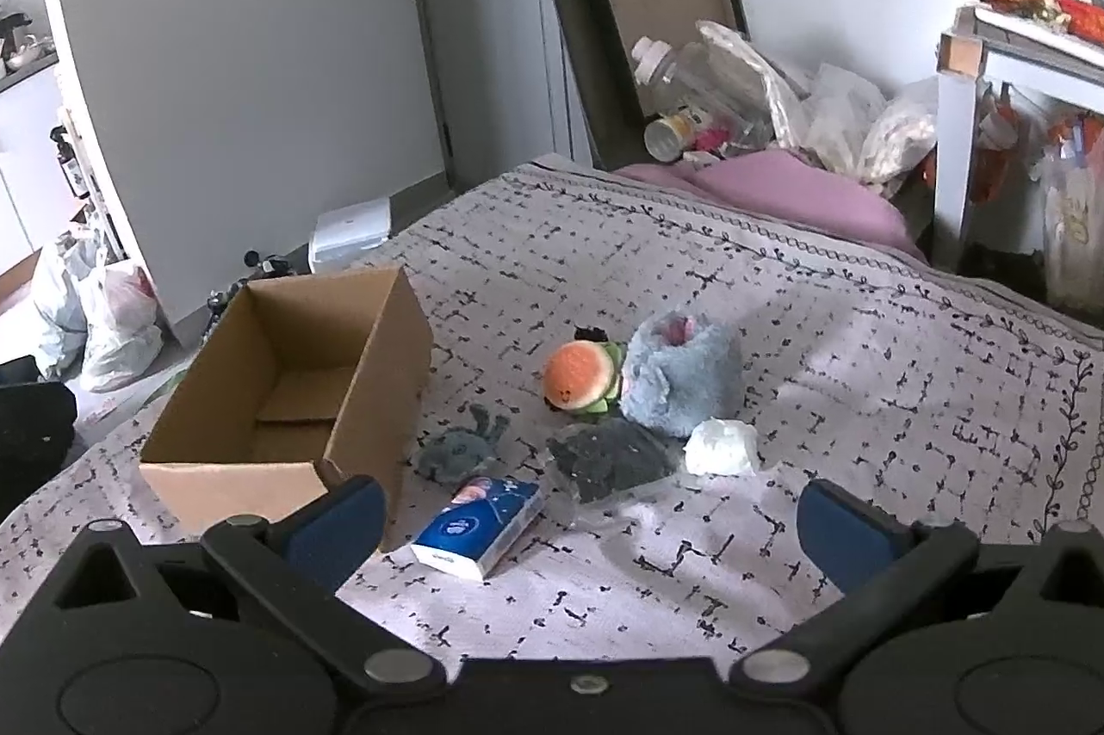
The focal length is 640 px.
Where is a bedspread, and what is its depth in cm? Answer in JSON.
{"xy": [946, 398], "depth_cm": 43.6}
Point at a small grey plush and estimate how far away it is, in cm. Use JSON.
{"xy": [458, 453], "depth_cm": 42.7}
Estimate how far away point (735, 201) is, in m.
0.738
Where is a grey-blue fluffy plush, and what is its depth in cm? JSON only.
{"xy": [683, 363], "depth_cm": 41.9}
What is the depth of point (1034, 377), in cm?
43.9
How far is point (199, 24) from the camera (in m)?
1.128
